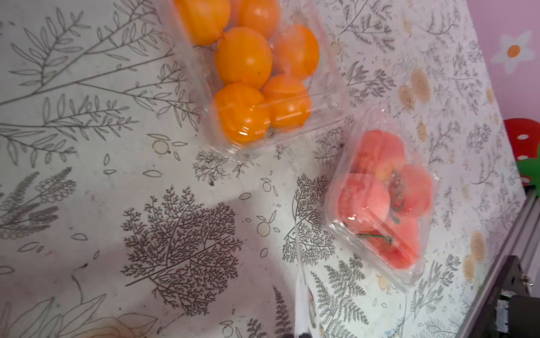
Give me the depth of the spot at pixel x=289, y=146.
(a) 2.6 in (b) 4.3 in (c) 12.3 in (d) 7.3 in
(d)
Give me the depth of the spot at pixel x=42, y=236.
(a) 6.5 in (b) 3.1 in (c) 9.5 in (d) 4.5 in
(d)
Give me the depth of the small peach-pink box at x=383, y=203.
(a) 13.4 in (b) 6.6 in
(b)
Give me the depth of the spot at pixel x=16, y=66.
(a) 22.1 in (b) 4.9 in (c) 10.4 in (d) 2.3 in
(b)
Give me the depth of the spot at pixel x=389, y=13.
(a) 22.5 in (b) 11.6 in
(b)
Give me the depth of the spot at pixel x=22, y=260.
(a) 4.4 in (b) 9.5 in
(a)
